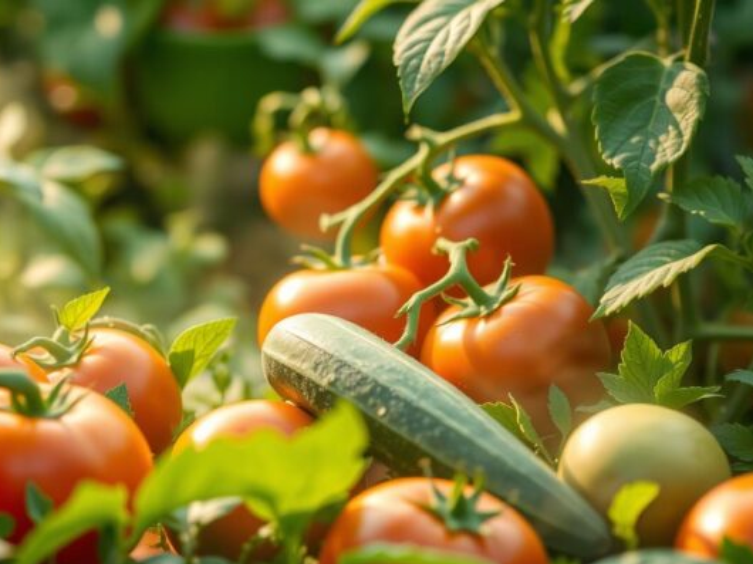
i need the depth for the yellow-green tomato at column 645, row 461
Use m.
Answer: About 0.653 m from the camera.
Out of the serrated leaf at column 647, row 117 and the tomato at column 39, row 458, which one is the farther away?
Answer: the serrated leaf
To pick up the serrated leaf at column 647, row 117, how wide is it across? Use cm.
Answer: Around 4.1 cm across.
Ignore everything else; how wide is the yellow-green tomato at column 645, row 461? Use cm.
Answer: That'd be about 5.8 cm.
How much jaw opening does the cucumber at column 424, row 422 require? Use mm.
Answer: 37 mm or so.
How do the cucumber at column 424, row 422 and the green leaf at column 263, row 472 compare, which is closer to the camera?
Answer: I'd say the green leaf.
